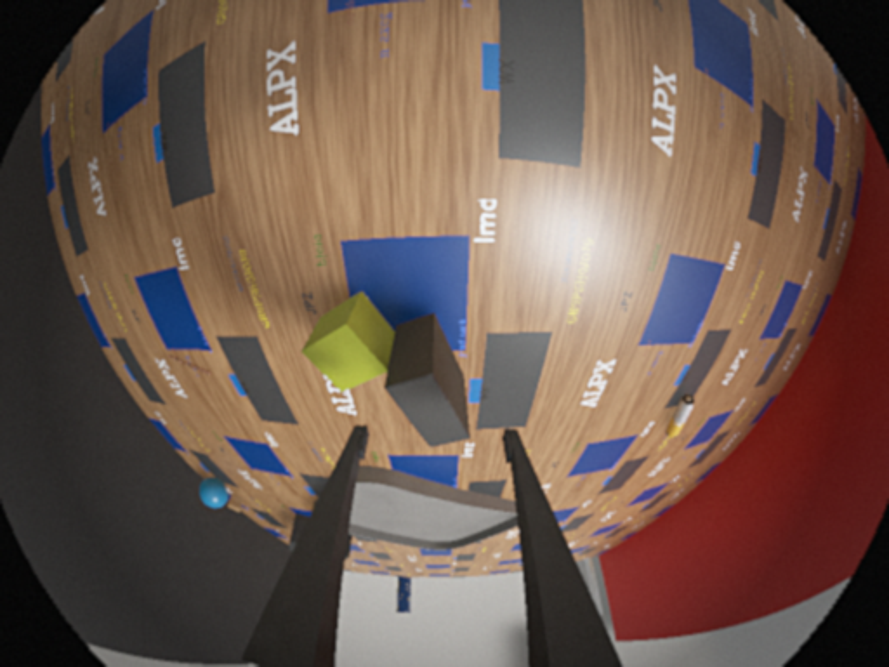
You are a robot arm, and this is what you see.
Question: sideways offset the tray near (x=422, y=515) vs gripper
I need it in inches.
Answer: Left: 1.1 inches.

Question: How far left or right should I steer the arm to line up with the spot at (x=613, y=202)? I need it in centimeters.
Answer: Right: 10.7 centimeters.

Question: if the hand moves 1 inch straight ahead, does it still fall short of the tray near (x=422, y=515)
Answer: Yes.

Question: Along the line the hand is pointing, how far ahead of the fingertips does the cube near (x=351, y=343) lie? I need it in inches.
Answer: Around 1.5 inches.

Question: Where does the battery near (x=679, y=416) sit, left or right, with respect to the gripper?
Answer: Right.

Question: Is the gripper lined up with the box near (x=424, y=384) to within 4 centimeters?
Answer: Yes.

